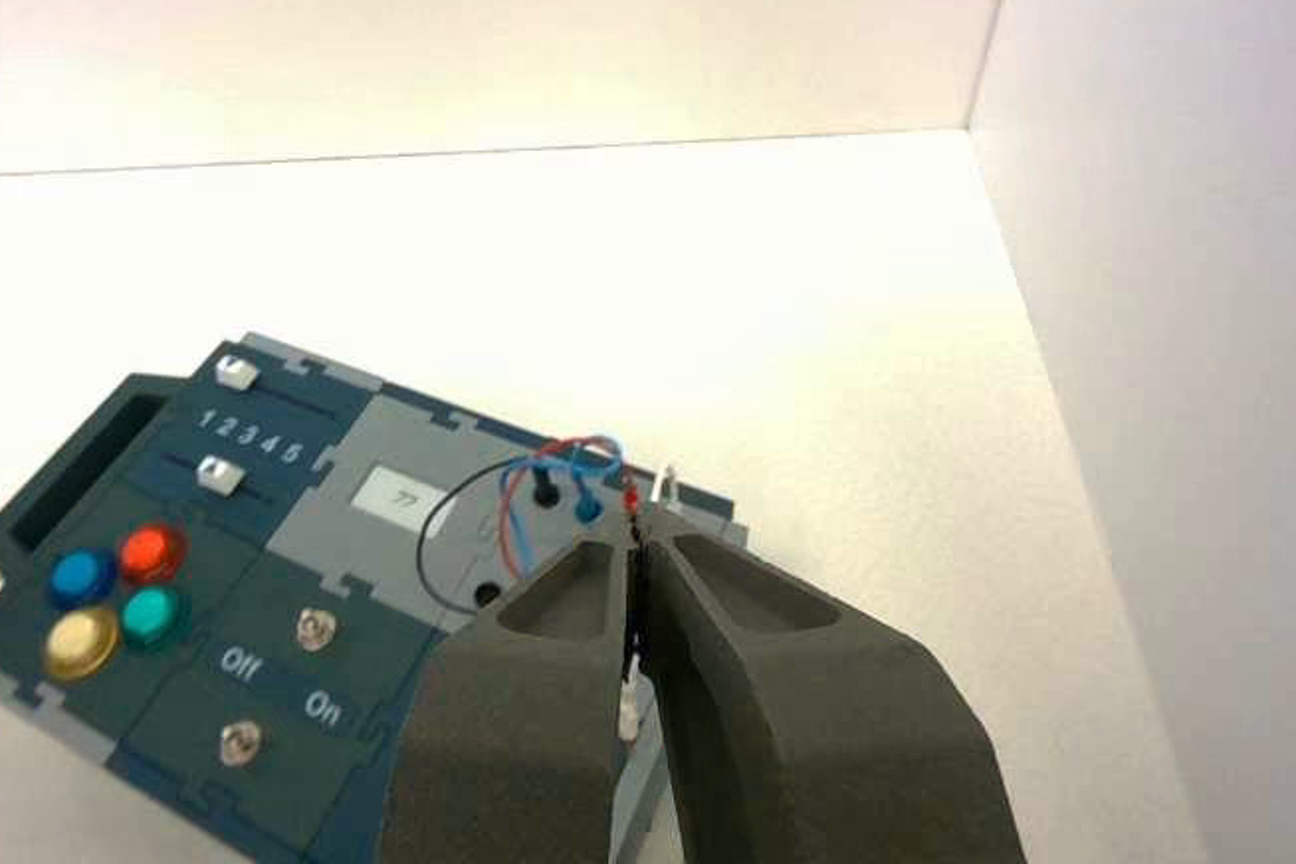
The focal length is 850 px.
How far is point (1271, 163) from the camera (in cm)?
31.6
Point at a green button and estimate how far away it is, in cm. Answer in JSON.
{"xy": [153, 607], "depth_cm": 38.0}
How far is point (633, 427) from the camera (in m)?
0.522
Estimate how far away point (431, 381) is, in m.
0.562
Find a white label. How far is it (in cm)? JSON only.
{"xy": [399, 498], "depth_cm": 40.9}
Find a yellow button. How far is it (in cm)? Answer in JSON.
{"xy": [84, 635], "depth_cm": 37.5}
